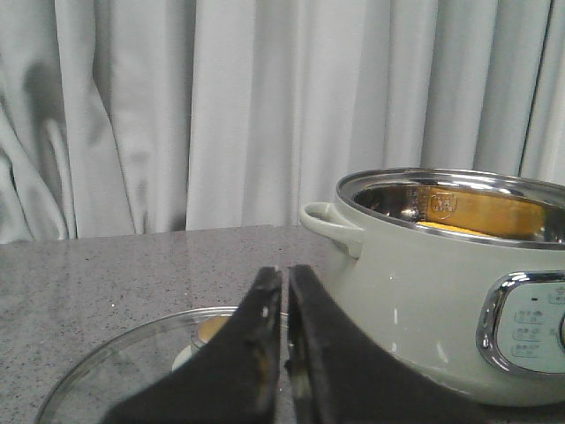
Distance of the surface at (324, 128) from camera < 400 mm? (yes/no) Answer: No
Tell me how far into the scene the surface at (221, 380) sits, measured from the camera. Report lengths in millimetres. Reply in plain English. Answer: Its depth is about 62 mm.
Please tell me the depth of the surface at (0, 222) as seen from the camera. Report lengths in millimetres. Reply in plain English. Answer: Approximately 591 mm.
